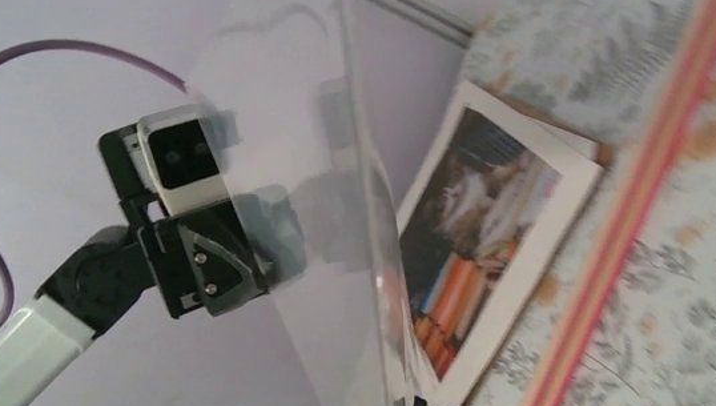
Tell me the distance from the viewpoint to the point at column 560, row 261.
47.0 centimeters
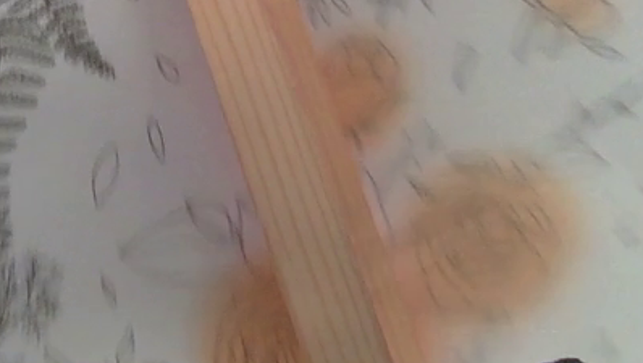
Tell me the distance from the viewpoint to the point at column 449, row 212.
14.5 centimeters
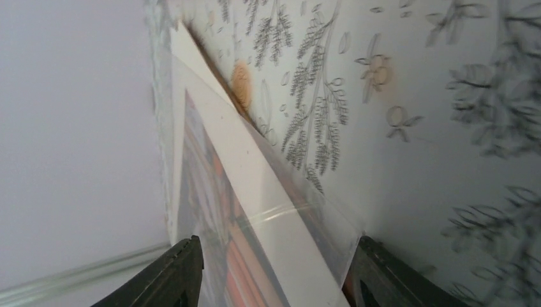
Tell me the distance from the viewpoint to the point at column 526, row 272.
5.7 centimeters
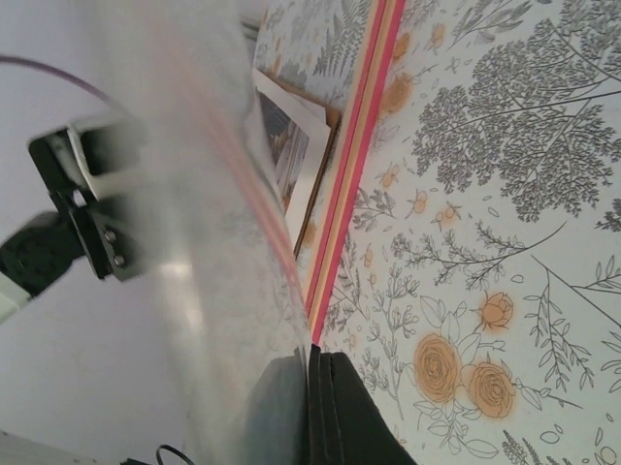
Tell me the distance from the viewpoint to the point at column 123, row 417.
82.1 centimeters
